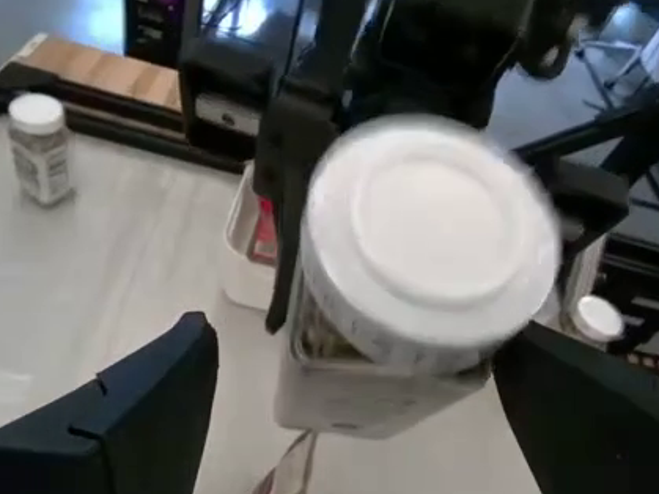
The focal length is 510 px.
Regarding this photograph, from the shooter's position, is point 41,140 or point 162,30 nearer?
point 41,140

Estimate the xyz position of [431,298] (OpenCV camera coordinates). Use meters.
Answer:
(0.016, 0.008, 0.083)

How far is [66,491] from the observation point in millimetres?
50

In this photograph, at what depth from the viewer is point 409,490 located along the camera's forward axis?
1.442ft

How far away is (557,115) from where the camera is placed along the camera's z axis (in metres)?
2.944

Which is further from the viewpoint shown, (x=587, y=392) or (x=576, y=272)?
(x=576, y=272)

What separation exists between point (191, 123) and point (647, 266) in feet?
2.323

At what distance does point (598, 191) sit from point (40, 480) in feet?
0.671

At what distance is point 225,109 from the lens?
20.5 cm

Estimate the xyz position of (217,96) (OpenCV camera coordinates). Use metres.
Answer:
(-0.045, -0.060, 0.201)

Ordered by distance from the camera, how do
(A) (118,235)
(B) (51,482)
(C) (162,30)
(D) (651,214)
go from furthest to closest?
1. (D) (651,214)
2. (C) (162,30)
3. (A) (118,235)
4. (B) (51,482)

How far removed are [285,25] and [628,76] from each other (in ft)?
7.874

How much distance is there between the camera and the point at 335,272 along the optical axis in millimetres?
84

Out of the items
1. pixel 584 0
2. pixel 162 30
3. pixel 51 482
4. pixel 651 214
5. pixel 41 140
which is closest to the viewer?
pixel 51 482

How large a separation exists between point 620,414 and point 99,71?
0.757 m

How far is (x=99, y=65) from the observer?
0.695 metres

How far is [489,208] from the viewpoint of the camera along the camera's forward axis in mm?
93

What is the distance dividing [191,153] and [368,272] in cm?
57.4

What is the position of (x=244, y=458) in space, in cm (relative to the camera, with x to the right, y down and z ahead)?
(-7.1, 17.5, 41.6)

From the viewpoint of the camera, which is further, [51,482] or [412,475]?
[412,475]

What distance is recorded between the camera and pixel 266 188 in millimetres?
213

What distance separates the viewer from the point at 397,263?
0.084 metres

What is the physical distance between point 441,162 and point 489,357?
3.8 centimetres
